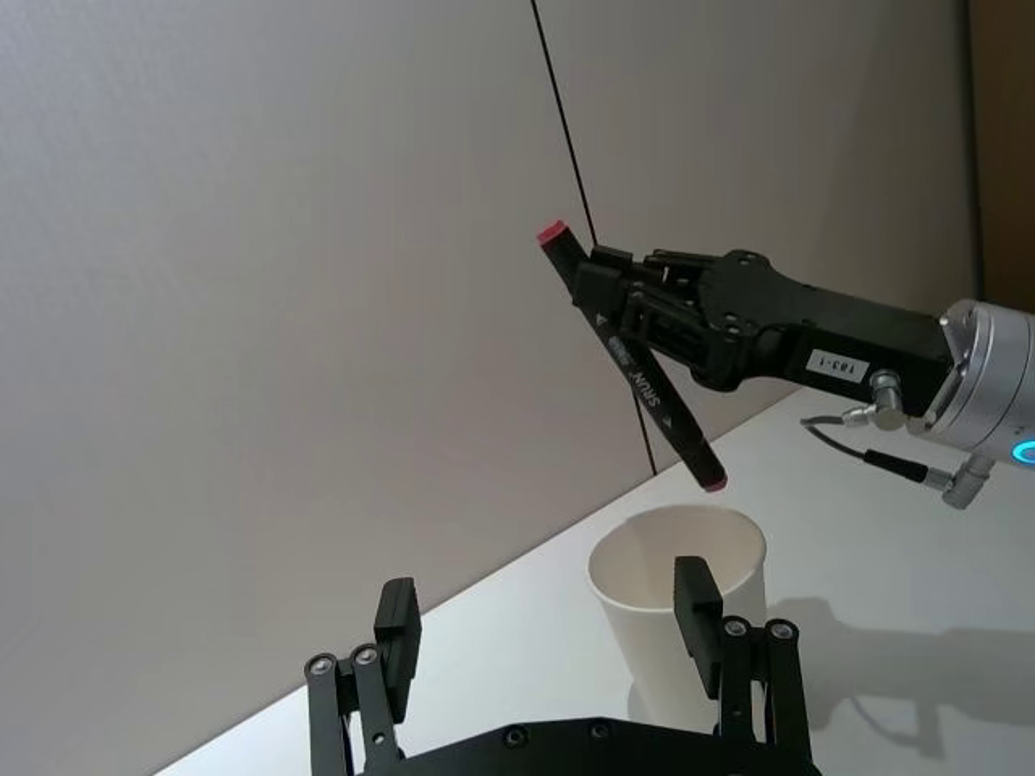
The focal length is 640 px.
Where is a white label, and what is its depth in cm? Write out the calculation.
Pixel: (827, 366)
Edges: (809, 359), (863, 373)
Span in the image = sqrt((863 - 809)^2 + (373 - 359)^2) = 56 px
Actual span ≈ 2.1 cm
Distance = focal length * actual span / span in the image = 640 * 2.1 / 56 = 24.0 cm
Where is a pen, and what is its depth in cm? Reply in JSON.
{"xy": [663, 396], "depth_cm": 27.4}
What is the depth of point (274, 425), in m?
0.45
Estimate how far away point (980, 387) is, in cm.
23.1
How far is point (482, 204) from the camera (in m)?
0.51
